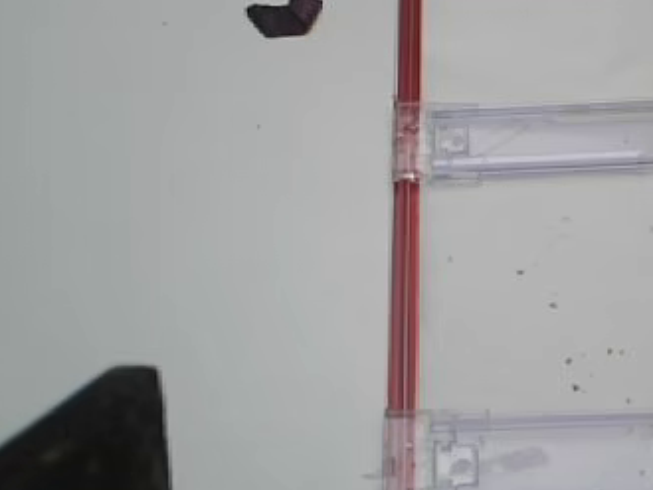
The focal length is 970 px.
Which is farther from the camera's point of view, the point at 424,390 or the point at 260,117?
the point at 260,117

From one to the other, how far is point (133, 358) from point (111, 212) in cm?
7.0

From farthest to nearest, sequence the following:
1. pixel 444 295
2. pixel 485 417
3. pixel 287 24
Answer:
pixel 287 24
pixel 444 295
pixel 485 417

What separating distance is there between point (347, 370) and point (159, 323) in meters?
0.077

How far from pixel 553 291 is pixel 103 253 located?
7.11 inches

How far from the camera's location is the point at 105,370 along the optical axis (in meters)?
0.377

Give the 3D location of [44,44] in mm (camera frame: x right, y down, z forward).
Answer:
(-131, -95, 475)

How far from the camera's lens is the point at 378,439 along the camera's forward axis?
0.345 meters

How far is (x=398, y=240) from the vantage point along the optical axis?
38.6 centimetres

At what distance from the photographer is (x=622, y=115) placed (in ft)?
1.307

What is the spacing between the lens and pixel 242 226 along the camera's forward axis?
0.402m

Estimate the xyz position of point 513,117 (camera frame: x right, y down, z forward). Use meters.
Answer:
(0.080, -0.055, 0.407)

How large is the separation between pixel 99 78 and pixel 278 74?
82mm

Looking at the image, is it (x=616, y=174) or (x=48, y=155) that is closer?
(x=616, y=174)

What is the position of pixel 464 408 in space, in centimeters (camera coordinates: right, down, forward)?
(4.9, 5.8, 34.5)

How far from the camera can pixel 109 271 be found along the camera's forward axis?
15.81 inches

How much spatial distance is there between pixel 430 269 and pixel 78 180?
0.519ft

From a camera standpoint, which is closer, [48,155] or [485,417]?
[485,417]

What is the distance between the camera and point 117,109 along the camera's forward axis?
44.6cm

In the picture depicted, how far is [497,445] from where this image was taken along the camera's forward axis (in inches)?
13.22

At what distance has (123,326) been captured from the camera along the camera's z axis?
1.271 feet

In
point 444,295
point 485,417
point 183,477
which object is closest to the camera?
point 183,477

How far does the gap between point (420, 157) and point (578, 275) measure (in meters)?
0.086
